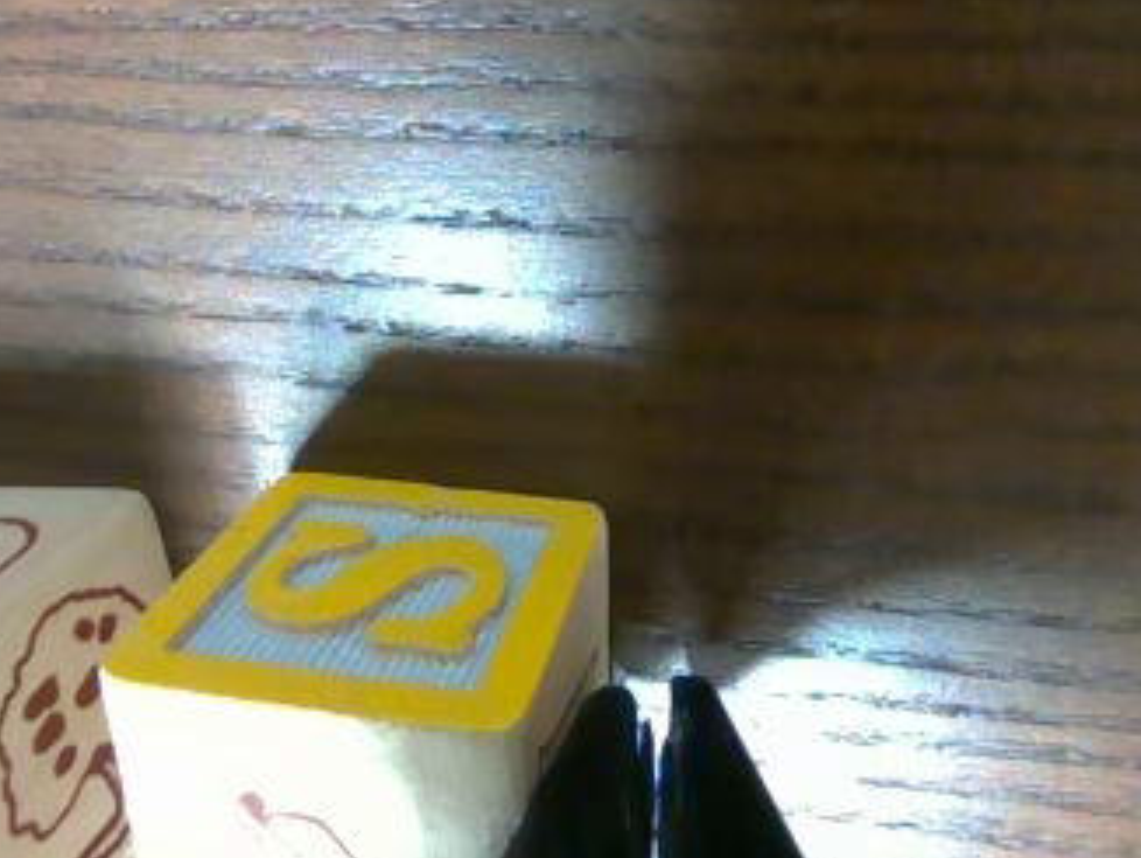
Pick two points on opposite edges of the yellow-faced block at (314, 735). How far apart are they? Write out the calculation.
Real size ≈ 3.1 cm
Opposite edges: (117, 735), (558, 735)
Size in the image = 558 - 117 = 441 px
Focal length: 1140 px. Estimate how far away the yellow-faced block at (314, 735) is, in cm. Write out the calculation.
Distance from the camera = focal length * real size / size in the image = 1140 * 3.1 / 441 = 8.0 cm
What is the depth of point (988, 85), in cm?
7.9
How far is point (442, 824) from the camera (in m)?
0.076
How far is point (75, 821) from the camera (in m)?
0.093
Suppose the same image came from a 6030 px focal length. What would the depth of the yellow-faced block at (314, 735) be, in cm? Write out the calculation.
Distance from the camera = focal length * real size / size in the image = 6030 * 3.1 / 441 = 42.4 cm
